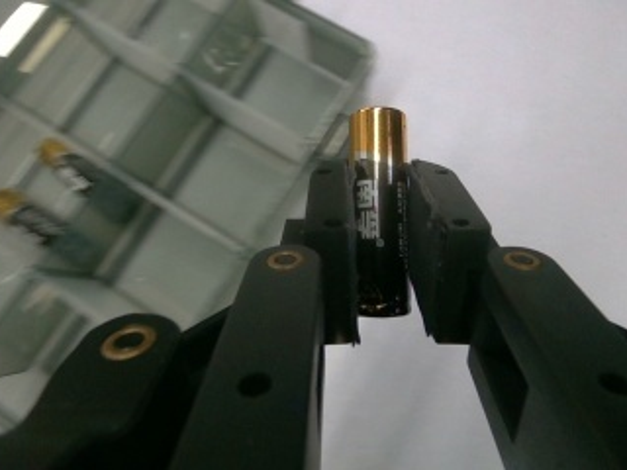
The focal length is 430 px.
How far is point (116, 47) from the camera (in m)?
0.19
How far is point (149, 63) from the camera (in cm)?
18.6
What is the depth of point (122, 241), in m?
0.20
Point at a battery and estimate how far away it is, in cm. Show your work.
Position in the image: (377, 122)
Edges: (376, 108), (386, 315)
Span in the image = √((386 - 376)² + (315 - 108)²) = 207 px
Actual span ≈ 5.3 cm
Distance from the camera = focal length × actual span / span in the image = 430 × 5.3 / 207 = 11.0 cm
